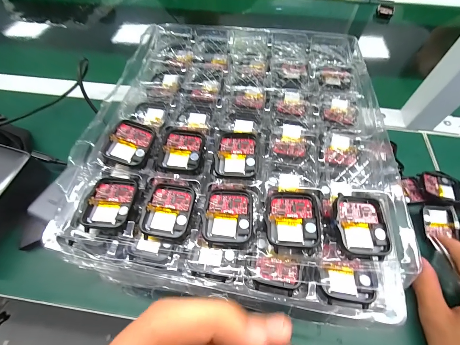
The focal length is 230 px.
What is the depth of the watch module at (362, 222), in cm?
17.2
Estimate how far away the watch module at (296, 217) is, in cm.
17.3
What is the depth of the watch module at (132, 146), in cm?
21.1
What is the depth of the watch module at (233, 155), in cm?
20.6
